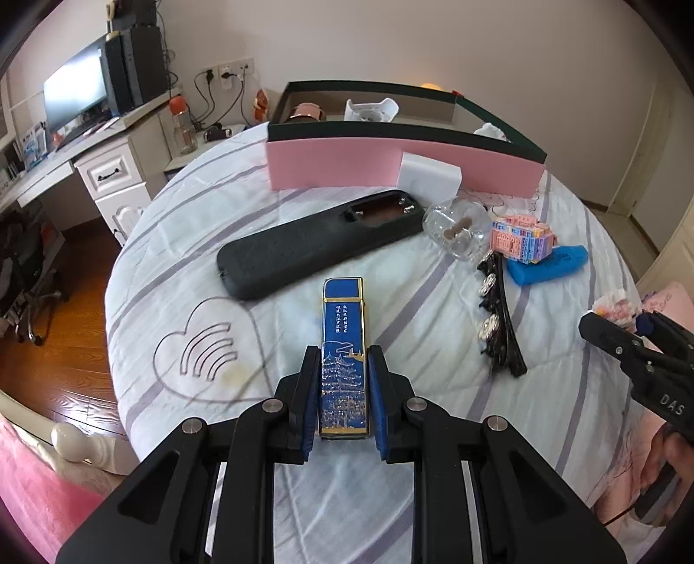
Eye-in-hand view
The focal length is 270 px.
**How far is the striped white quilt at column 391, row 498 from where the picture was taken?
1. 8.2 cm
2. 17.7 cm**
1

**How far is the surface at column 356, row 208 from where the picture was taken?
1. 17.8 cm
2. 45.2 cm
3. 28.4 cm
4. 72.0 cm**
1

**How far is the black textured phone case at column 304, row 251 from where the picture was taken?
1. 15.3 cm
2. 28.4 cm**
1

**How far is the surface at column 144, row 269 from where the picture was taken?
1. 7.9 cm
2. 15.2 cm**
2

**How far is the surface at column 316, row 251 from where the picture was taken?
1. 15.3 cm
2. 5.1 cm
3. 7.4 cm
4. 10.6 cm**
1

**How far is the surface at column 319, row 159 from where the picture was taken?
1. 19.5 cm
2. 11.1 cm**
1

